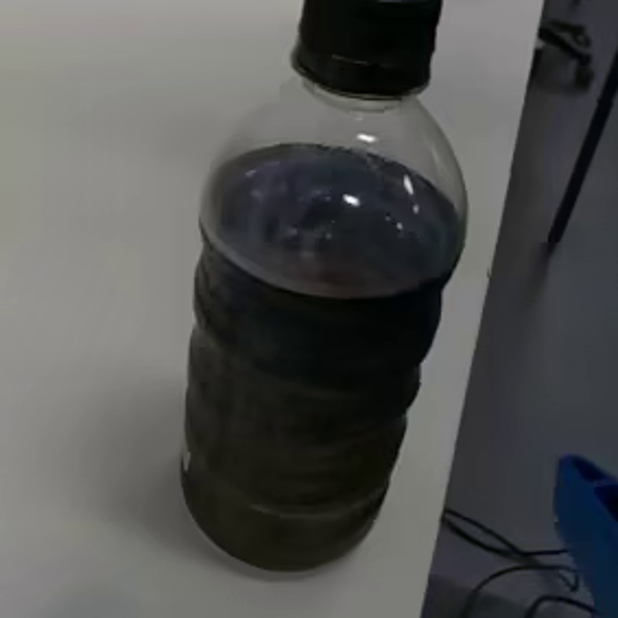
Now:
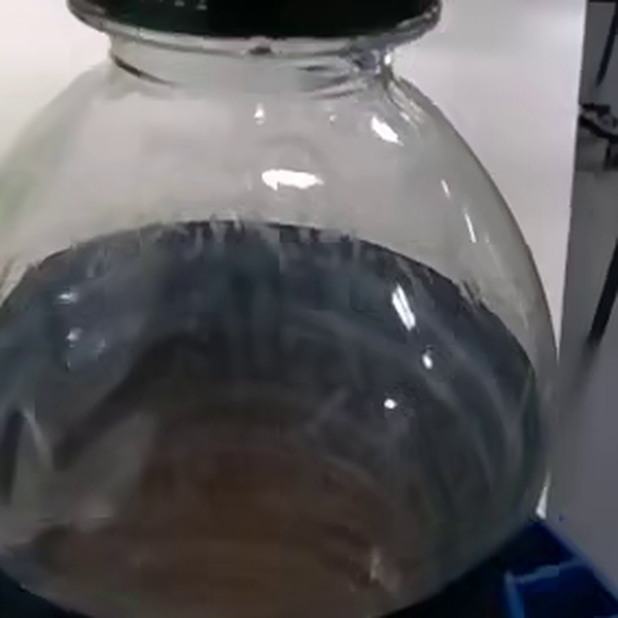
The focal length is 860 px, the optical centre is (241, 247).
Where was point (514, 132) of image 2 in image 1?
[477, 67]
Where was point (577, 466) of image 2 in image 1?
[525, 358]
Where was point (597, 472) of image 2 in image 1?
[542, 364]
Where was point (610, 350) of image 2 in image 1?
[563, 258]
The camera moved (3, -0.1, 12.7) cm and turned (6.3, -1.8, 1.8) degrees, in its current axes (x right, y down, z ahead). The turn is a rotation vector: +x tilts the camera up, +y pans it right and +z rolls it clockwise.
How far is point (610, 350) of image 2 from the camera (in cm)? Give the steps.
In image 1: (563, 258)
Lens distortion: small
Corrected for the turn = (563, 258) rotated by (-6.3, 1.8, -1.8) degrees = (598, 343)
Disparity in x = 598 - 610 = -12 px
Pixels from centre = 598 - 241 = 357 px
Depth = (focal length × move right - pixels from centre × move ahead) / disparity = (860 × 3 - 357 × 12.7) / (-12) = (2580 - 4533.9) / (-12) = -1953.9 / (-12) = 162.8 cm
